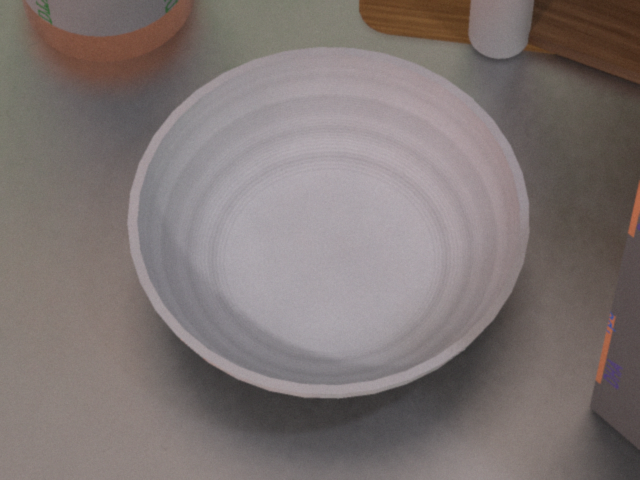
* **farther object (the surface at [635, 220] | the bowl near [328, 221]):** the bowl near [328, 221]
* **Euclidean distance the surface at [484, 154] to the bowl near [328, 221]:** 2.2 inches
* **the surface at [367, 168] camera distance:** 27.8 inches
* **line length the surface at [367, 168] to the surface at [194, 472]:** 4.6 inches
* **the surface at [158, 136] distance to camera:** 26.7 inches
